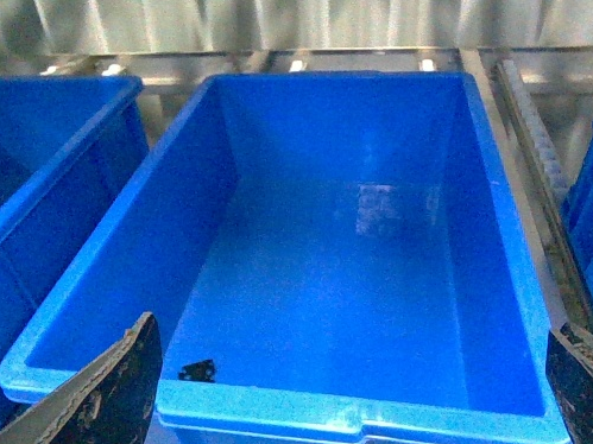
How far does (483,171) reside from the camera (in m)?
0.488

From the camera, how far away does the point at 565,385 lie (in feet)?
0.296

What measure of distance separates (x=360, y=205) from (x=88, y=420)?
647 mm

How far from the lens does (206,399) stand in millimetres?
275

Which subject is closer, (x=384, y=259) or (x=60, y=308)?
(x=60, y=308)

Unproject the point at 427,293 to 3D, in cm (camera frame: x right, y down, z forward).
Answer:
(15.6, 8.6, 55.7)

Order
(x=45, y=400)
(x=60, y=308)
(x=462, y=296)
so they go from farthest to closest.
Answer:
(x=462, y=296) → (x=60, y=308) → (x=45, y=400)

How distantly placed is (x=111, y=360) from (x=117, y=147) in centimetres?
60.2

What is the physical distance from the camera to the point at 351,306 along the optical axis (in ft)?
1.801

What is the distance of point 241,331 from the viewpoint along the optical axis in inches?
20.76

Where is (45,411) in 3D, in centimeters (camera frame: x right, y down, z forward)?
(-3.8, 2.9, 7.2)

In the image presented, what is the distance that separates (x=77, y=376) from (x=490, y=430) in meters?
0.233

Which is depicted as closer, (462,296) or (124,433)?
(124,433)

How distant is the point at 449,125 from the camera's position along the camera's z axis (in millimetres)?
684

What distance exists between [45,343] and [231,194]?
0.435 m

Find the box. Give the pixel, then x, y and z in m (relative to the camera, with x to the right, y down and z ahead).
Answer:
(289, 404), at (-0.004, 0.104, 0.267)

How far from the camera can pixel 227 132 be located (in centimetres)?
73.3

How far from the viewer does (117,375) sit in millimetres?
81
